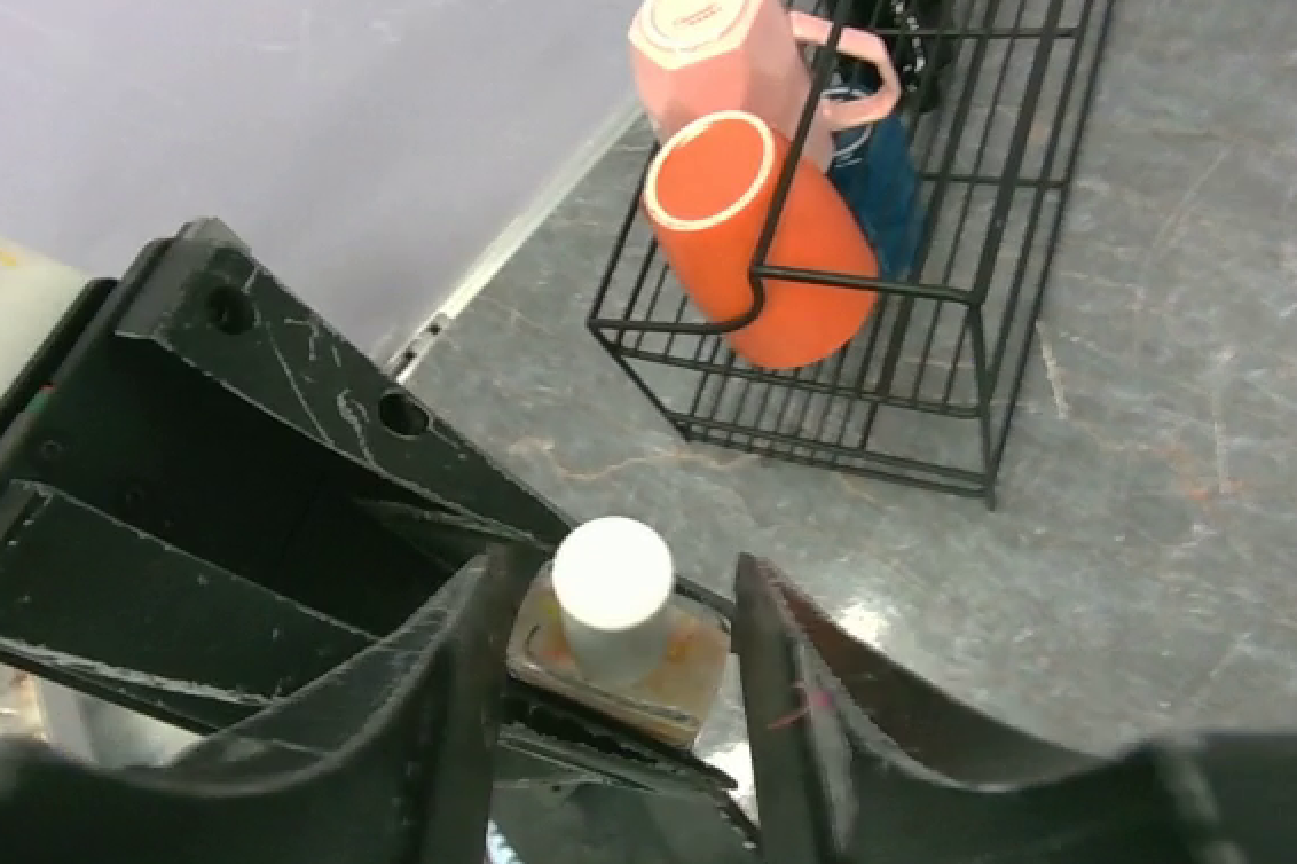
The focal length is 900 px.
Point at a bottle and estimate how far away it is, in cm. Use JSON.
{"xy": [606, 638], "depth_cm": 12.0}
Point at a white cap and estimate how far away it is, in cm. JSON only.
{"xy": [610, 564], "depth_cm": 11.8}
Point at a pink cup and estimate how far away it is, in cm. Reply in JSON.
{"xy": [713, 37], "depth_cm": 38.0}
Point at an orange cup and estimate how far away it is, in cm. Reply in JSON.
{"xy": [713, 179], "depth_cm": 35.9}
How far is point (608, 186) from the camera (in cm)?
70.6
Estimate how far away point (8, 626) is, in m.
0.120
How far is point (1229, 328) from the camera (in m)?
0.498
